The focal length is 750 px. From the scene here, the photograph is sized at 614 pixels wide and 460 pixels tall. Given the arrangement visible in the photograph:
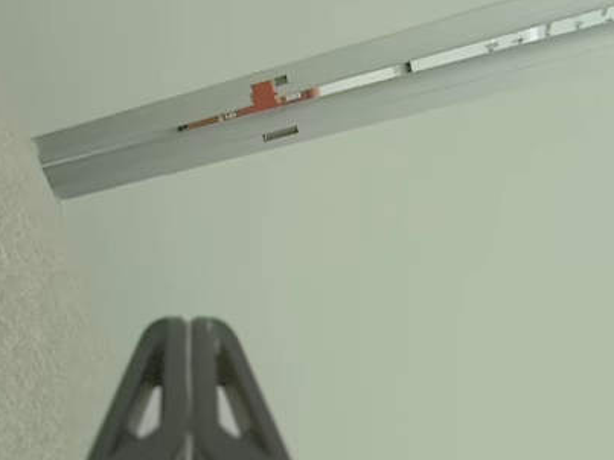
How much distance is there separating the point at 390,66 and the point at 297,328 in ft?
1.004

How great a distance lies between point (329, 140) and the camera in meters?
0.768

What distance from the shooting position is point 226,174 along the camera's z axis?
0.776 meters

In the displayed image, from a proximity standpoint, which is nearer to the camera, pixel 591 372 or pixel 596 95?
pixel 596 95

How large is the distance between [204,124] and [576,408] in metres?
0.562

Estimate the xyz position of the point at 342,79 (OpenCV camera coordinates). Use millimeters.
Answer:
(30, -141, 743)

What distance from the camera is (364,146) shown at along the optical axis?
2.537 feet

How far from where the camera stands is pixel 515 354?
0.899 metres

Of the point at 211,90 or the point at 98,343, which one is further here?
the point at 211,90

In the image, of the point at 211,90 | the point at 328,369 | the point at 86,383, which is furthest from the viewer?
the point at 328,369

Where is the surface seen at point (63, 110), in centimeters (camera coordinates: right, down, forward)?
(-24.3, -12.2, 73.1)

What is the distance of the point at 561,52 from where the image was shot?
0.740 meters

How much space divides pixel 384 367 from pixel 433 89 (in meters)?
0.331

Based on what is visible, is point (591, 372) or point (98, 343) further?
point (591, 372)

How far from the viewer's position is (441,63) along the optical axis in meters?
0.742

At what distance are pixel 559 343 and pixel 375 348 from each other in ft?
0.667

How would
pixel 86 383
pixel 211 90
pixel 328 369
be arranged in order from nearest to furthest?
pixel 86 383, pixel 211 90, pixel 328 369

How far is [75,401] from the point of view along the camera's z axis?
1.167 feet

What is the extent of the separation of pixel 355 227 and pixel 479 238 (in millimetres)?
128

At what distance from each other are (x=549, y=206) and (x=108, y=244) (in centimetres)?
45.8

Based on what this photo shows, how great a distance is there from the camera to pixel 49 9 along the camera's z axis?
68.7 cm

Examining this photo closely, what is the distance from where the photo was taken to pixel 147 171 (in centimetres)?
76.8

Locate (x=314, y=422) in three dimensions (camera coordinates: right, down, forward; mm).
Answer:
(10, 242, 933)
